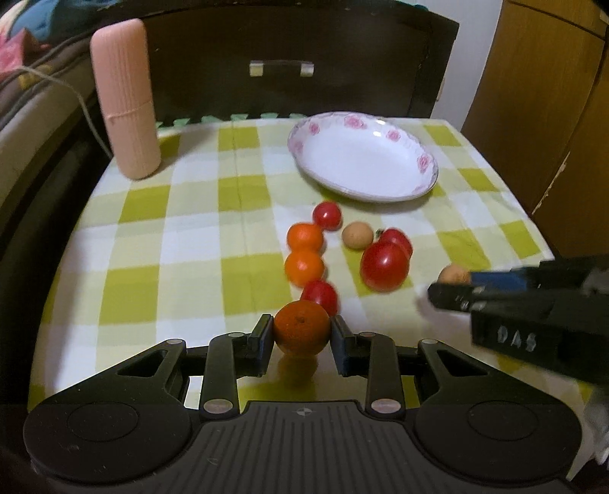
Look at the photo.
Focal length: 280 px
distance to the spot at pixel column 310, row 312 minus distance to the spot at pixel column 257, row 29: -15.1 cm
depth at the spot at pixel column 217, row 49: 31.1 cm
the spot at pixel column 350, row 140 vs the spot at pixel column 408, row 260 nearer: the spot at pixel column 408, row 260
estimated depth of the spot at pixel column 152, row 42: 27.4 cm
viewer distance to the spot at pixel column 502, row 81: 62.8 cm
